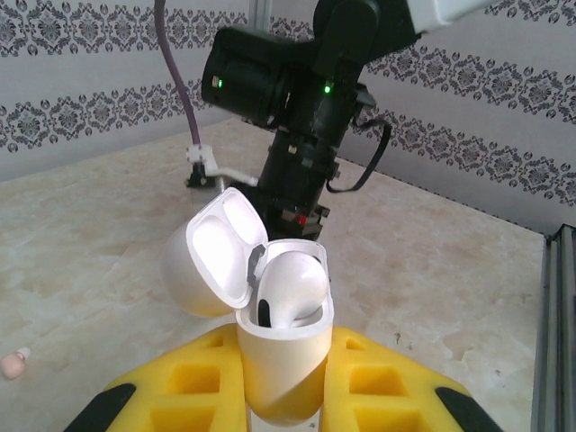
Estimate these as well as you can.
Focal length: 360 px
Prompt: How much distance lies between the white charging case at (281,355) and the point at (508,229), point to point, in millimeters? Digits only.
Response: 659

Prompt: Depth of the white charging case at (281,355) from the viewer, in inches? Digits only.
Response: 2.7

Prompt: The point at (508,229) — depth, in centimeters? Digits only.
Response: 60.0

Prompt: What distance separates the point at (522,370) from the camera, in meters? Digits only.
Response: 0.357

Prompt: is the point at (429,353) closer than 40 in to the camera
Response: yes

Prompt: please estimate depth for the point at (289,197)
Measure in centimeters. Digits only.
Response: 29.5

